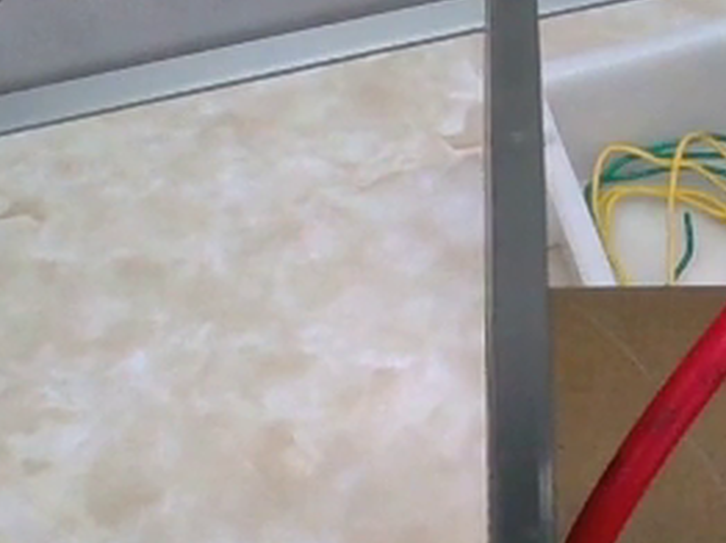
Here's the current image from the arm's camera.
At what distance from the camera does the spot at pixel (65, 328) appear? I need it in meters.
About 0.49 meters.
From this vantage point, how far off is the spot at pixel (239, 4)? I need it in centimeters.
About 56 centimeters.
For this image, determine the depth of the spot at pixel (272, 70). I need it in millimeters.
About 559 millimeters.
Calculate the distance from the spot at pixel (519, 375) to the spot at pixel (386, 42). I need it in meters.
About 0.51 meters.
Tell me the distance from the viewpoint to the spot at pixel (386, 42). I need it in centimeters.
About 56 centimeters.
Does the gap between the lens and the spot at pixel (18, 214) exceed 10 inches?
Yes.
